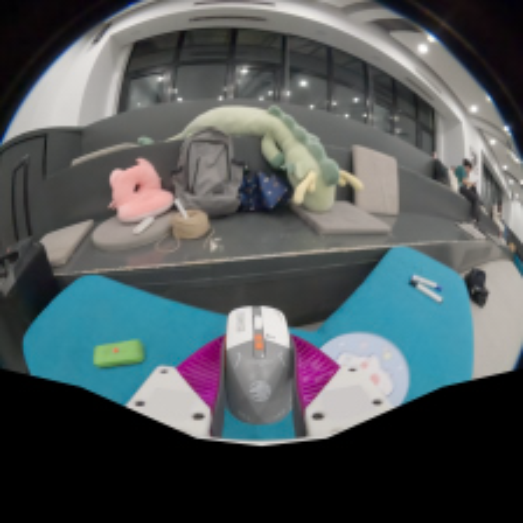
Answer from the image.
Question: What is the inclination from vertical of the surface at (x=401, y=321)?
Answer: About 90 deg

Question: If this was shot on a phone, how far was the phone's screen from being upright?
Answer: About 30 deg

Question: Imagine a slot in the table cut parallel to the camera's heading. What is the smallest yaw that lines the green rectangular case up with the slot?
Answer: About 64 deg

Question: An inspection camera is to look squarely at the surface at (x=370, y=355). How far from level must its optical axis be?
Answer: About 88 deg

